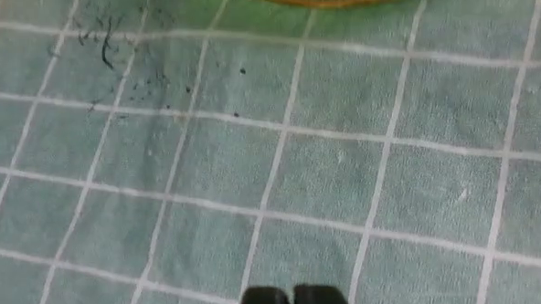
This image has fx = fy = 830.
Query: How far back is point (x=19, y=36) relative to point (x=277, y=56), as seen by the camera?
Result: 5.9 cm
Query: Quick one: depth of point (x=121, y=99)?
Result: 39.6 cm
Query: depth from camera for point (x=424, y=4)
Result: 36.0 cm
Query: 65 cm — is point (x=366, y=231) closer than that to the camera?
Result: Yes
